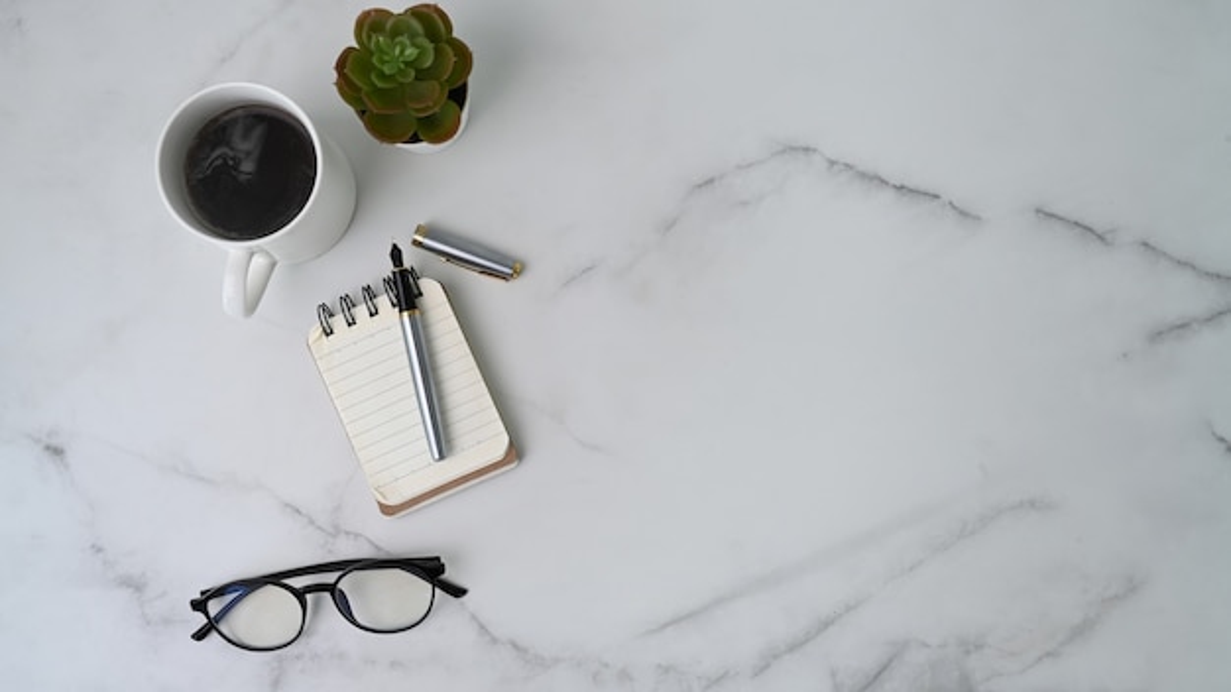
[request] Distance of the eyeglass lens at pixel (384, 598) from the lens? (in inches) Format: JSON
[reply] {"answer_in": 31.5}
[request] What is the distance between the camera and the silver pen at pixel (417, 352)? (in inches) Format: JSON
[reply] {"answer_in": 31.1}
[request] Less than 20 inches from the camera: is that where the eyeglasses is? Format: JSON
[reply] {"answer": false}
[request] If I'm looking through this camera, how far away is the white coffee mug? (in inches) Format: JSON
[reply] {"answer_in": 29.6}
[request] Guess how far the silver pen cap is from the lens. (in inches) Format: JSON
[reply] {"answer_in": 31.5}
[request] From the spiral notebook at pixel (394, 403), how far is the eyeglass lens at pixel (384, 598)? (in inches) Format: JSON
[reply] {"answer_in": 4.0}
